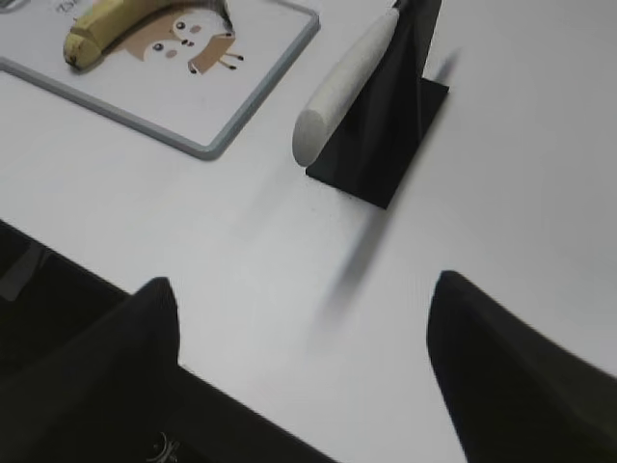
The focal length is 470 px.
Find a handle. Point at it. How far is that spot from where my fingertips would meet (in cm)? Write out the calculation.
Where the fingertips would meet: at (305, 312), depth ~ 12.1 cm
Handle: at (347, 82), depth ~ 26.3 cm
Forward = object depth - fingertip depth = 26.3 - 12.1 = 14.2 cm
Right of the fingertips ~ 2.2 cm
Down from the fingertips ~ -9.8 cm
Total distance = sqrt(forward**2 + right**2 + down**2) = sqrt(14.2**2 + 2.2**2 + (-9.8)**2) = 17.4 cm
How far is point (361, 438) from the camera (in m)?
0.30
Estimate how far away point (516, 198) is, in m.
0.40
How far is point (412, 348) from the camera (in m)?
0.33
